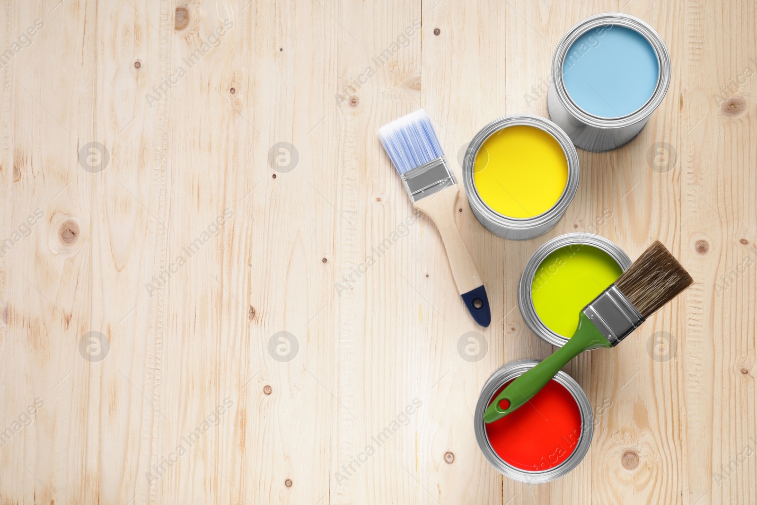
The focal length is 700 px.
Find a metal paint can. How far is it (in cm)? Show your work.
Location: (587, 121)
Endpoints: (580, 147), (634, 18)
Size in the image = √((634 − 580)² + (147 − 18)²) = 140 px
Physical size ≈ 12.0 cm
Distance = focal length × physical size / size in the image = 700 × 12.0 / 140 = 60.0 cm
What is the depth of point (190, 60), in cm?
70.0
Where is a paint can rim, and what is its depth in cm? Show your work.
Location: (517, 221)
Endpoints: (500, 234), (540, 117)
Size in the image = √((540 − 500)² + (234 − 117)²) = 124 px
Physical size ≈ 10.8 cm
Distance = focal length × physical size / size in the image = 700 × 10.8 / 124 = 61.0 cm
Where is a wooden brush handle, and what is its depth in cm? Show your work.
Location: (456, 251)
Endpoints: (434, 193), (485, 325)
Size in the image = √((485 − 434)² + (325 − 193)²) = 142 px
Physical size ≈ 13.3 cm
Distance = focal length × physical size / size in the image = 700 × 13.3 / 142 = 65.6 cm
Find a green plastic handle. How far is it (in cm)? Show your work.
Location: (546, 369)
Endpoints: (484, 421), (596, 329)
Size in the image = √((596 − 484)² + (421 − 329)²) = 145 px
Physical size ≈ 11.9 cm
Distance = focal length × physical size / size in the image = 700 × 11.9 / 145 = 57.4 cm
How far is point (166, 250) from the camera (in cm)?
69.4
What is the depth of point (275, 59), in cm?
69.1
